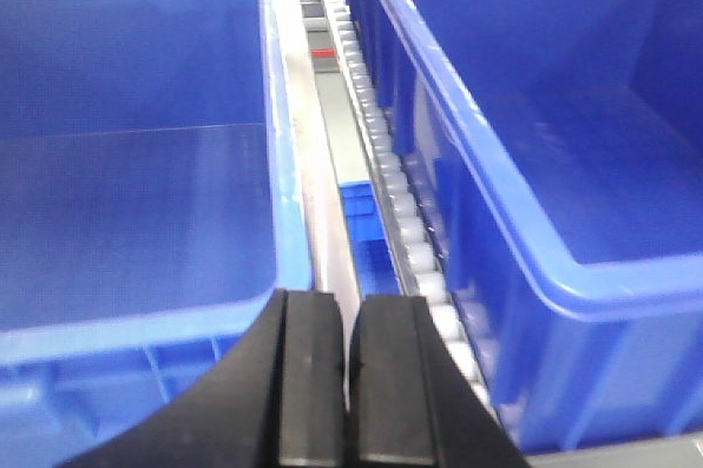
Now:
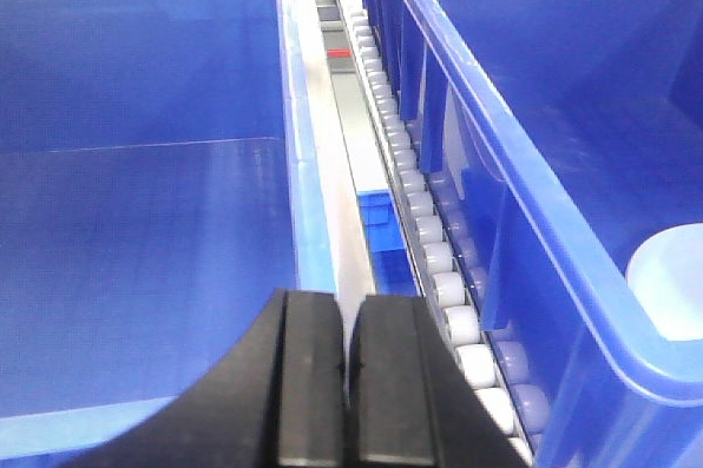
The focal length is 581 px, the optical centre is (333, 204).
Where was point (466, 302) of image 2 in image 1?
[435, 268]
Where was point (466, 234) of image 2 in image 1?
[436, 209]
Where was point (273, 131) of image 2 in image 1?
[257, 116]
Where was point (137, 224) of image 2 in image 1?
[130, 202]
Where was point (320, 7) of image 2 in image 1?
[304, 4]
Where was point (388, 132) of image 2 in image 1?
[367, 118]
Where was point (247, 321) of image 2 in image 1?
[233, 286]
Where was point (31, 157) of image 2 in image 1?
[29, 142]
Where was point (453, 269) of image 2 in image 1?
[424, 240]
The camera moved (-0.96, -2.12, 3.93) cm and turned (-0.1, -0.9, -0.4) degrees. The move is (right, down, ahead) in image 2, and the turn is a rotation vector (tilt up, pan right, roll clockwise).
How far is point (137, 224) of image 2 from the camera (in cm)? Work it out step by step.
Match in image 1: (130, 202)
Lens distortion: small
With the camera's turn undone = (130, 202) rotated by (0.1, 0.9, 0.4) degrees = (140, 200)
Shift in y = 200 - 224 = -24 px
Pixels from centre = 200 - 204 = -4 px
Depth = (focal length · move down - pixels from centre · move ahead) / shift = (581 · (-2.12) - (-4) · 3.93) / (-24) = (-1231.72 - (-15.72)) / (-24) = -1216 / (-24) = 50.7 cm
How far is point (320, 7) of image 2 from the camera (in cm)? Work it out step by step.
Match in image 1: (304, 4)
Lens distortion: small
With the camera's turn undone = (304, 4) rotated by (0.1, 0.9, 0.4) degrees = (315, 3)
Shift in x = 315 - 320 = -5 px, too small to triangulate
Depth by eye ≈ 104.5 cm
